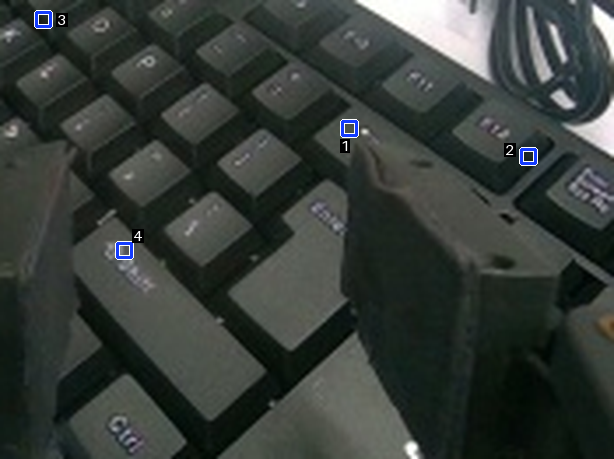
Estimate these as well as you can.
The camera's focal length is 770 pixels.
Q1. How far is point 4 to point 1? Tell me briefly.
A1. 5.6 centimetres or so.

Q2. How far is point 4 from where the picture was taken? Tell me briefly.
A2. Point 4 sits about 15.1 centimetres away.

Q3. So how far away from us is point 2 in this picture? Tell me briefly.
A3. Point 2 sits about 16.9 centimetres away.

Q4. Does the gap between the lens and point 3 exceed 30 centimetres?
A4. no

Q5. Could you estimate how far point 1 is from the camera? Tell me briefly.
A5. Estimated at 17.0 centimetres.

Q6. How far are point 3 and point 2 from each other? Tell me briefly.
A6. Best guess: 11.9 centimetres.

